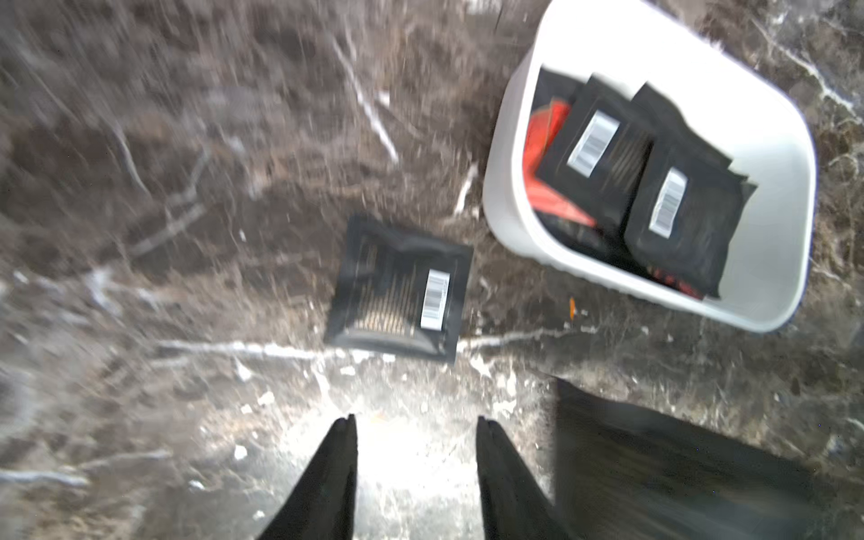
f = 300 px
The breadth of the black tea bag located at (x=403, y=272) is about 9 cm.
